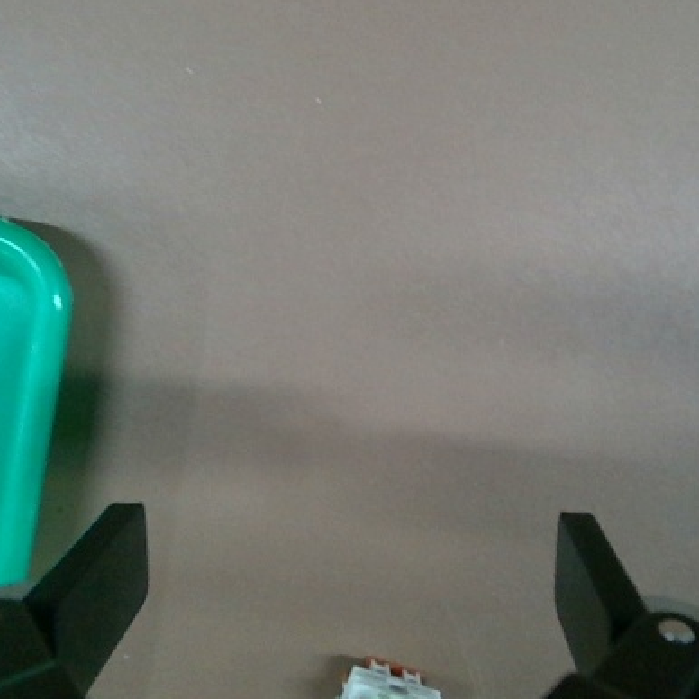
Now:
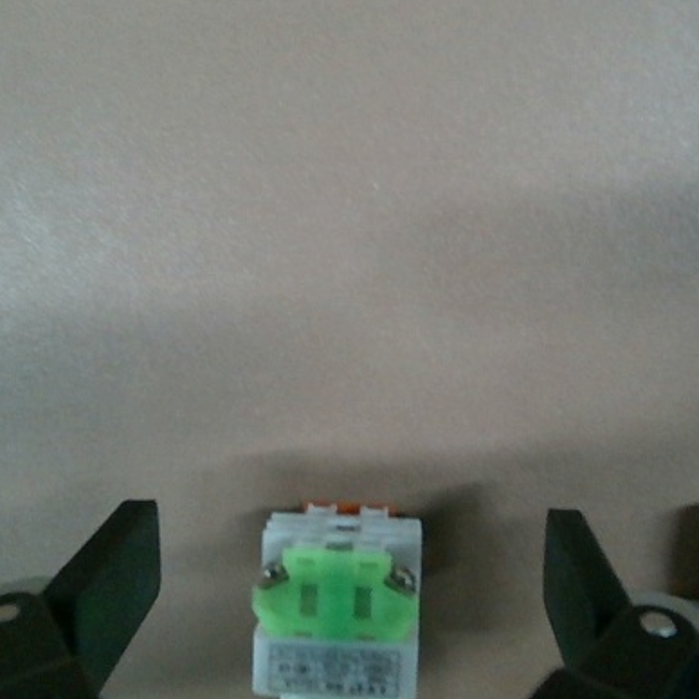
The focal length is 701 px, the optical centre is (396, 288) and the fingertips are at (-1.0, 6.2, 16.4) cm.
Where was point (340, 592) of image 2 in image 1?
out of view
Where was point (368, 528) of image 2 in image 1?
[411, 693]
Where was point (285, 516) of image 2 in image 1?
[360, 669]
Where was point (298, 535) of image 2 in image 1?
[373, 690]
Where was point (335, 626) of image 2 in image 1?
out of view
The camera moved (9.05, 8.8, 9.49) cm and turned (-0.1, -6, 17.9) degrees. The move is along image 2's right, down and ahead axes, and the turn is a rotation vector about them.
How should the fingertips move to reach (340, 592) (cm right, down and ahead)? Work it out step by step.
In image 1: out of view, so can't triangulate
Depth by eye ≈ 15.0 cm
Right of the camera = (x - centre x) · depth / focal length = (340 - 396) · 15.0 / 701 = -1.2 cm
Down from the camera = (y - centre y) · depth / focal length = (592 - 288) · 15.0 / 701 = 6.5 cm
From the fingertips = (right, down, depth) - fingertips = (-1.2, 6.5, 15.0) - (-1.0, 6.2, 16.4) = (-0.2, 0.3, -1.4) cm
Between the fingers? yes
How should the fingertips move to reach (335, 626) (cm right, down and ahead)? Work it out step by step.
In image 1: out of view, so can't triangulate
Depth by eye ≈ 15.0 cm
Right of the camera = (x - centre x) · depth / focal length = (335 - 396) · 15.0 / 701 = -1.3 cm
Down from the camera = (y - centre y) · depth / focal length = (626 - 288) · 15.0 / 701 = 7.2 cm
From the fingertips = (right, down, depth) - fingertips = (-1.3, 7.2, 15.0) - (-1.0, 6.2, 16.4) = (-0.3, 1.0, -1.4) cm
Between the fingers? yes
